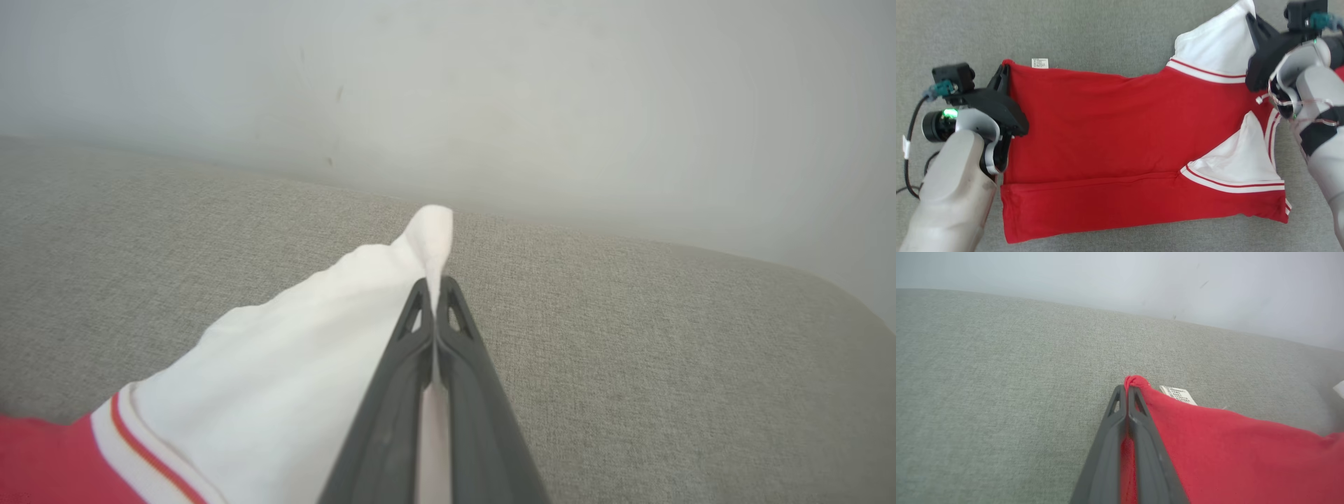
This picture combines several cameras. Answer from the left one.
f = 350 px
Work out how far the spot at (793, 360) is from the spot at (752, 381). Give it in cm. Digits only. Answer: 4.2
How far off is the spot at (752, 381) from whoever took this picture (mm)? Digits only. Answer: 184
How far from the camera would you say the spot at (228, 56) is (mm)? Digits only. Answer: 341
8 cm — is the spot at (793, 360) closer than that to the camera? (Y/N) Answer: N
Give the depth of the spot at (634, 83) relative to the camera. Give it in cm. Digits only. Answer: 30.4
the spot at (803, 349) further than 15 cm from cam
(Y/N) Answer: Y
